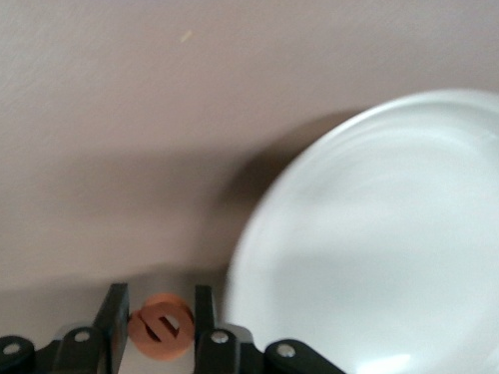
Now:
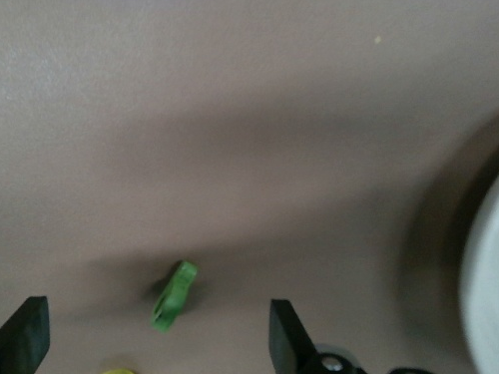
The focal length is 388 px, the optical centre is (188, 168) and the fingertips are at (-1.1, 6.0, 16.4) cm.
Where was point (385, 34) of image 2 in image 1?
[194, 29]
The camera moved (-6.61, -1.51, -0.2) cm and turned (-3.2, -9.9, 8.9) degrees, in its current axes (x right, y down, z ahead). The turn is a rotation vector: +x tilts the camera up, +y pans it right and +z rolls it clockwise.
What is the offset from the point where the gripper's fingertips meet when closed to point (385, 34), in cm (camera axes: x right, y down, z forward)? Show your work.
In image 1: (194, 29)
Lens distortion: small
Corrected for the turn = (194, 29) rotated by (3.2, 9.9, -8.9) degrees = (238, -2)
Shift in x = 238 - 385 = -147 px
Pixels from centre = 238 - 188 = 50 px
Depth = (focal length * move right - pixels from centre * move ahead) / shift = (388 * (-6.61) - 50 * (-0.2)) / (-147) = (-2564.68 - (-10)) / (-147) = -2554.68 / (-147) = 17.4 cm
Right of the camera = (x - centre x) * depth / focal length = (385 - 188) * 17.4 / 388 = 8.8 cm
Down from the camera = (y - centre y) * depth / focal length = (34 - 168) * 17.4 / 388 = -6.0 cm
Offset = (right, down, depth) - fingertips = (8.8, -6.0, 17.4) - (-1.1, 6.0, 16.4) = (9.9, -12.0, 1.0) cm
Would closing now pinch that exact spot? no
